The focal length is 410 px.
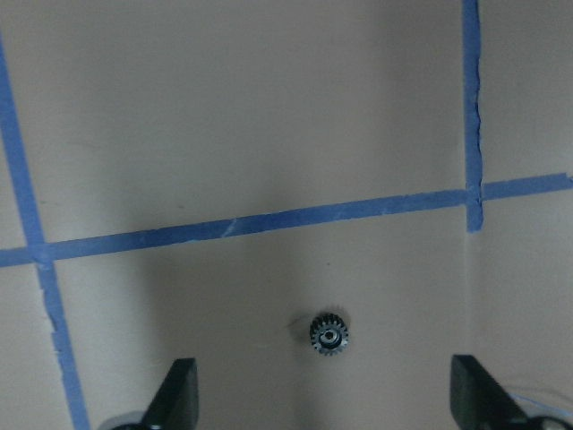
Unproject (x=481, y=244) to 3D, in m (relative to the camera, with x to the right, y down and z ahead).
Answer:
(0.105, 0.016, 0.227)

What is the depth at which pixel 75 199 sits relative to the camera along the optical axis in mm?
209

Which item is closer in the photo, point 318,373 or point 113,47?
point 113,47

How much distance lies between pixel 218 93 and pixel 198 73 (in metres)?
0.013

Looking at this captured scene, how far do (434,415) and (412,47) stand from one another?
0.678 feet

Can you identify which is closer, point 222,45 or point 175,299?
point 222,45

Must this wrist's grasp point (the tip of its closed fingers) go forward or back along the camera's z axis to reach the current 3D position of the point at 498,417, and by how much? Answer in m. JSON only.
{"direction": "back", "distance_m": 0.048}

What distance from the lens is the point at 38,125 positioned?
0.663 feet

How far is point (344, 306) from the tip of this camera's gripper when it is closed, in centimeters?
7.1

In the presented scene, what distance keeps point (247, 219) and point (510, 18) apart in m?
0.168

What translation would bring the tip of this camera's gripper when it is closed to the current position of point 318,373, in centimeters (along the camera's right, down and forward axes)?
(0.4, 3.1, 7.4)

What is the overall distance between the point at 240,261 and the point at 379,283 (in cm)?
7.7

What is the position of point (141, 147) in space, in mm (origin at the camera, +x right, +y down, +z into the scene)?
(-74, -33, 207)

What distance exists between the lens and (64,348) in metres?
0.222

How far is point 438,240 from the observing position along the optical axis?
225mm

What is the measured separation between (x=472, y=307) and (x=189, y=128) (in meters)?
0.182

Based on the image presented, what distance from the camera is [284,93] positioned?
8.15 inches

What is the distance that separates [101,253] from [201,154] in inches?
2.91

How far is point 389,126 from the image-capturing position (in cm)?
21.3

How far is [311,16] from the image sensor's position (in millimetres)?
201

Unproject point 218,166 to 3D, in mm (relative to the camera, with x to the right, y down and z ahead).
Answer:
(-37, -25, 211)

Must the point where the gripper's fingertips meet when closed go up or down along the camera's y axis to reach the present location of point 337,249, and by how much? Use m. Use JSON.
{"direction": "up", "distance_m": 0.040}

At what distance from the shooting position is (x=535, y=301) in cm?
23.5

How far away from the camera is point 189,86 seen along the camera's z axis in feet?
0.668
